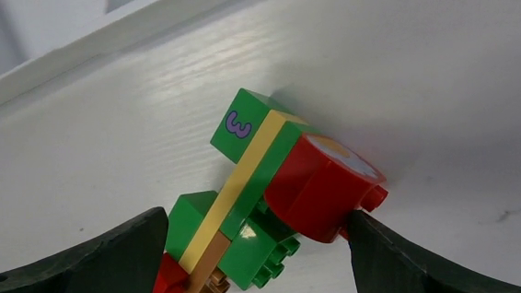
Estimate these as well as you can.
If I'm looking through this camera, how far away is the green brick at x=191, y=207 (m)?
Somewhere near 0.176 m.
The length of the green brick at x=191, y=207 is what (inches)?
1.4 in or so.
